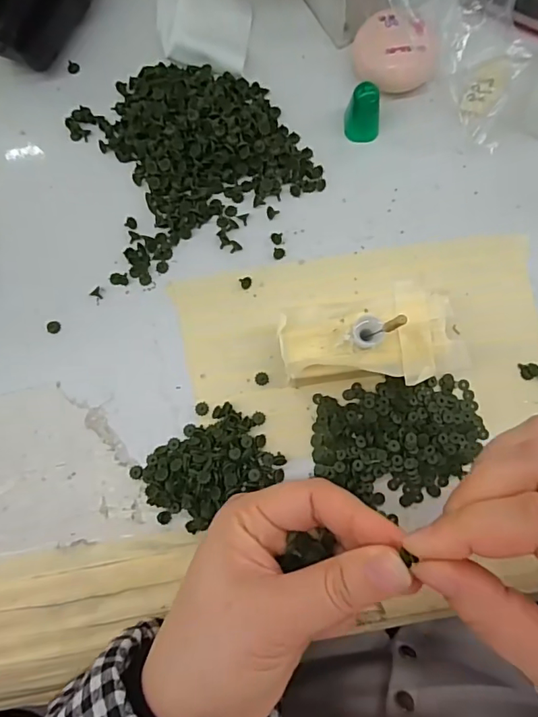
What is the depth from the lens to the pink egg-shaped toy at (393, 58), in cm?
27.6
